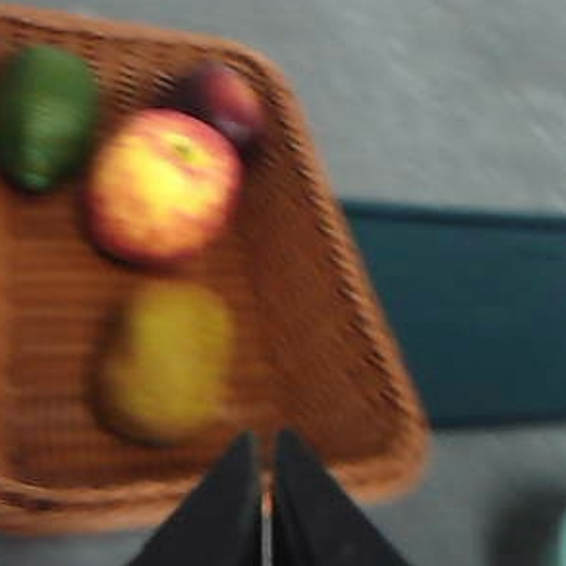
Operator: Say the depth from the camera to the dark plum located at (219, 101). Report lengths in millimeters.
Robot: Roughly 455 millimeters from the viewpoint.
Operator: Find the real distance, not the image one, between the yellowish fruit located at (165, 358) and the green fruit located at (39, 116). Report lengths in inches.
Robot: Around 5.7 inches, point to point.
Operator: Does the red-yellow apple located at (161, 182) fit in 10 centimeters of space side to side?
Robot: yes
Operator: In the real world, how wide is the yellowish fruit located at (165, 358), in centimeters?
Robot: I'd estimate 5.5 centimeters.
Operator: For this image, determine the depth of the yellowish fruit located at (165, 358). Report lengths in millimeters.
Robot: It's 351 millimeters away.
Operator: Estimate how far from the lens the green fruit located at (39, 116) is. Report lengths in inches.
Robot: I'd estimate 16.5 inches.
